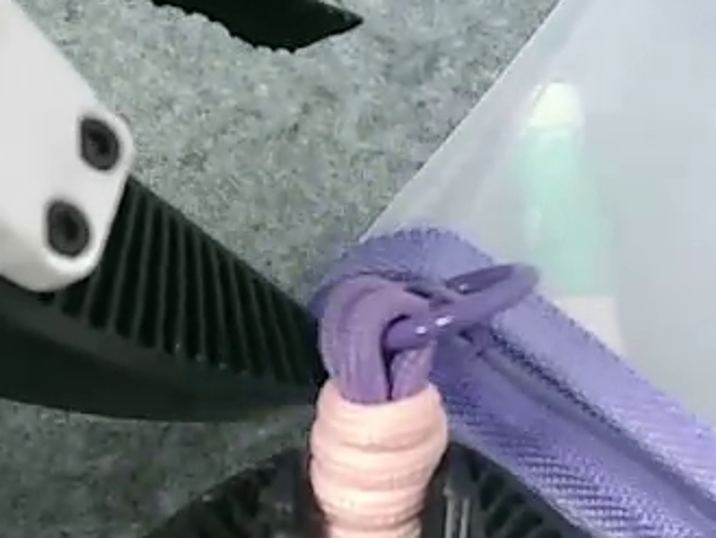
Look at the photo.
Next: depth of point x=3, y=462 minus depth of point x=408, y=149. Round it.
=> Approximately -5 centimetres.
